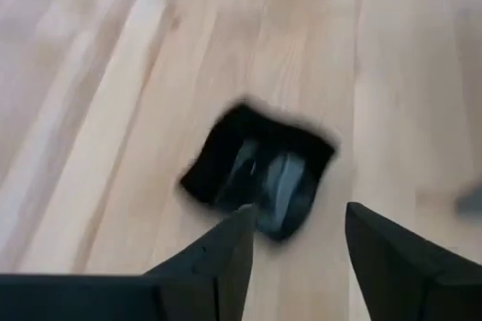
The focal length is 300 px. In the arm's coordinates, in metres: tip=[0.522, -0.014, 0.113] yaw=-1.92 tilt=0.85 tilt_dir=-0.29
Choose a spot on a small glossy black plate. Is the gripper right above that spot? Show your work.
Small glossy black plate: pixel (258, 171)
Going straight down, the gripper lands at: (291, 263)
Offset right in the image: about -0.020 m
Offset up in the image: about 0.055 m
Image right, in the arm's axes = (cos(yaw), sin(yaw)) = (cos(-1.92), sin(-1.92)) = (-0.342, -0.940)
Image up, in the arm's axes = (-sin(yaw), cos(yaw)) = (0.940, -0.342)
Move = offset right * image right + offset up * image up = -0.020 * (-0.342, -0.940) + 0.055 * (0.940, -0.342) = (0.059, 0.000) m
Goal = tip + move = (0.522, -0.014) + (0.059, 0.000) = (0.581, -0.014) m
Length of the move = sqrt(0.059^2 + 0.000^2) = 0.059 m
Lined up (within 0.02 m)? 0.059 >= 0.02, so no
